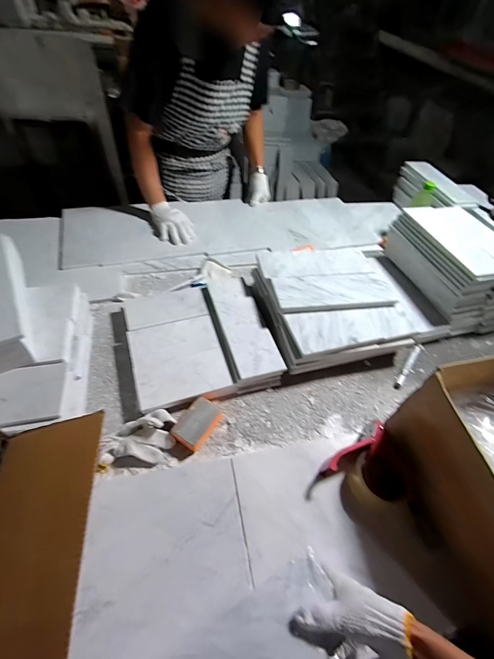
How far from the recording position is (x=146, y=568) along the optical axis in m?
0.481

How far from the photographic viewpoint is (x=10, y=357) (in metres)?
0.529

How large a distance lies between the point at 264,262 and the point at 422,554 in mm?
677

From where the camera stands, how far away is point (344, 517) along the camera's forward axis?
1.781ft

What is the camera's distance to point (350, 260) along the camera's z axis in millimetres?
853

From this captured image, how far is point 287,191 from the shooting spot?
210.9 centimetres

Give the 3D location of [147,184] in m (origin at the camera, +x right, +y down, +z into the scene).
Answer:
(-0.316, -0.462, 1.002)

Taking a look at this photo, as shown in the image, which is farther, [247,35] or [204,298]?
[247,35]

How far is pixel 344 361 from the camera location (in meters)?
0.701

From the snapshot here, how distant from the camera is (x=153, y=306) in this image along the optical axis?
78.8 centimetres

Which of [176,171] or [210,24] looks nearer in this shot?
[210,24]

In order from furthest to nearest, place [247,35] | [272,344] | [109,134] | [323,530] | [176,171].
[109,134], [176,171], [247,35], [272,344], [323,530]

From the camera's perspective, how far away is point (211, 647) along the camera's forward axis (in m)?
0.380

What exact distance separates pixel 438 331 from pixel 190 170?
93.1cm

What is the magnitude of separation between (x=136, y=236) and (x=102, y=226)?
0.121 meters

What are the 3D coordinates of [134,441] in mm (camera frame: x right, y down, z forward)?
(-206, 205, 574)

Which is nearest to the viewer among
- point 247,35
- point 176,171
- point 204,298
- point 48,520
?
point 48,520

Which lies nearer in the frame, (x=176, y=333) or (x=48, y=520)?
(x=48, y=520)

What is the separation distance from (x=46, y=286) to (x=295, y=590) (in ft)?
2.419

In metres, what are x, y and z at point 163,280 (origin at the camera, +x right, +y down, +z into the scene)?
(-0.241, -0.140, 0.906)

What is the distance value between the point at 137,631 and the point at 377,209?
1369 mm

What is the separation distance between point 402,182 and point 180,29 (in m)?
0.928

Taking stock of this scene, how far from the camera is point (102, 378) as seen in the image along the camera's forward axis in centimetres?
68.7
